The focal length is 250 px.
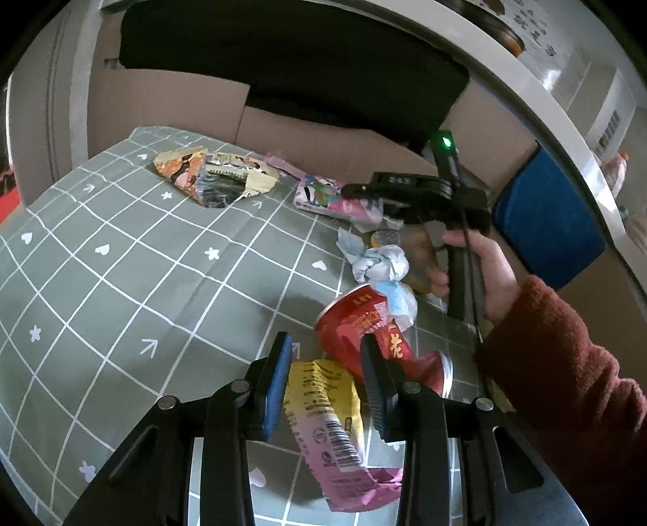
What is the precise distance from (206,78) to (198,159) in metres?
0.218

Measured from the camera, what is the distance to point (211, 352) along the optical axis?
147mm

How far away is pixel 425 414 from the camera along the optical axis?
0.060 m

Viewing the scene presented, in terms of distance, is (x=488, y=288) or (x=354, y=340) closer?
(x=354, y=340)

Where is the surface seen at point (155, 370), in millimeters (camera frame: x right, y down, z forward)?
(-105, 61, 121)

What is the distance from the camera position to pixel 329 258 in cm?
26.1

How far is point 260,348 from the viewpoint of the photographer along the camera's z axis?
6.50 inches

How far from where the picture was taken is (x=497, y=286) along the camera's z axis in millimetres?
200

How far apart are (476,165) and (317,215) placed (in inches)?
10.70

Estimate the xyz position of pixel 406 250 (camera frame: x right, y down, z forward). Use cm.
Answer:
(8.9, -2.4, 25.7)

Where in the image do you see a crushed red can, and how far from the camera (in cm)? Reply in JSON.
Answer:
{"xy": [348, 323], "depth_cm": 14.9}

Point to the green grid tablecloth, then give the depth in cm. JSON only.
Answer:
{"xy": [121, 263], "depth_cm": 15.2}

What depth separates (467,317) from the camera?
0.735 ft

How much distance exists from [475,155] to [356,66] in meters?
0.223

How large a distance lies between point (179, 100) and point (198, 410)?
1.587 ft

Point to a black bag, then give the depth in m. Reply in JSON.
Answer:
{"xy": [283, 61], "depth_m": 0.255}

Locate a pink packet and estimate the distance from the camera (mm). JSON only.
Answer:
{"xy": [324, 194], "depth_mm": 308}

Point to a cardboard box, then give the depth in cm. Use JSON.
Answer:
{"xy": [170, 105], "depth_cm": 31.9}

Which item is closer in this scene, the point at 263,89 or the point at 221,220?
the point at 221,220

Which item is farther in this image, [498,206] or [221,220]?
[498,206]

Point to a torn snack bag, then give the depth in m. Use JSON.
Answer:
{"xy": [214, 169], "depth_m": 0.260}

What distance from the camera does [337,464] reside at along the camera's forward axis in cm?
9.0

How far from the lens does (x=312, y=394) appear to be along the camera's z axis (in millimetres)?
121
